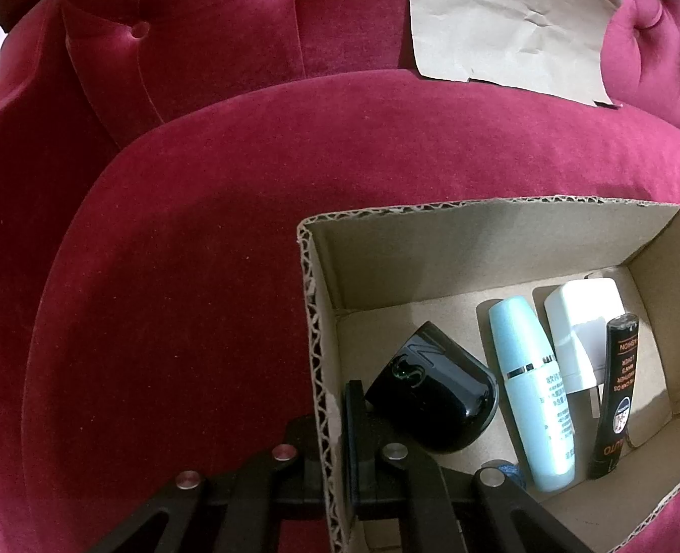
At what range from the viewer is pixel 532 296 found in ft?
0.455

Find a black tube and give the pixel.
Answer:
(616,391)

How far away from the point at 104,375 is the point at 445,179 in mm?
246

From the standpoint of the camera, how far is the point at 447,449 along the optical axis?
0.298 ft

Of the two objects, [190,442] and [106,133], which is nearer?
[190,442]

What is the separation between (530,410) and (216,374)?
142 mm

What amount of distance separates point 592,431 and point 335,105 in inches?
11.49

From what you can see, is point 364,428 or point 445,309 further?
point 445,309

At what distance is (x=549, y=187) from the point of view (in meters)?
0.178

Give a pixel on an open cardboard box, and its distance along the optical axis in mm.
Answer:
(442, 209), 89 mm

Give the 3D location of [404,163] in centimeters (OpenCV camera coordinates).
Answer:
(4.2, -7.6, 19.5)

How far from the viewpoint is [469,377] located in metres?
0.094

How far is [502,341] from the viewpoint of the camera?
0.118 meters

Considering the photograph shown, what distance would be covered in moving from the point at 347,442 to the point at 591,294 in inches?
5.02

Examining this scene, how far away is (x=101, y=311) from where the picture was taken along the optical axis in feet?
0.545

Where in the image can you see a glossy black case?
(422, 391)

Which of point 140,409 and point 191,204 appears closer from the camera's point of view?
point 140,409

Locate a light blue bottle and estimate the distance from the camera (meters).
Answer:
[528, 381], 0.104 meters

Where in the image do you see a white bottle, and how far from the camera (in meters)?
(578,315), 0.109 meters

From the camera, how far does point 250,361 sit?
0.458ft

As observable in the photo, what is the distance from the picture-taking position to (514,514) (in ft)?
0.159

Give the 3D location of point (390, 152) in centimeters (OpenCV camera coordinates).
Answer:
(3.4, -8.6, 20.2)
